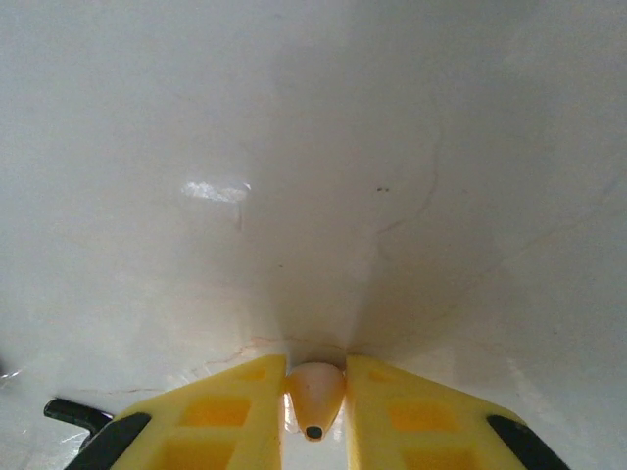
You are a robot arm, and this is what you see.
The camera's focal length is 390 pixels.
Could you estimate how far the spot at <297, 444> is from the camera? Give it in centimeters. I'd estimate 12.5 cm.
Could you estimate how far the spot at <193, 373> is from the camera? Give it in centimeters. It's roughly 10.9 cm from the lens.
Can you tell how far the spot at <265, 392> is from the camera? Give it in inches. About 2.8 in from the camera.
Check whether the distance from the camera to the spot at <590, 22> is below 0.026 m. no
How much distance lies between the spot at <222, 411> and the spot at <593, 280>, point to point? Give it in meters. Just about 0.069 m.
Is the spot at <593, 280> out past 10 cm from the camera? no
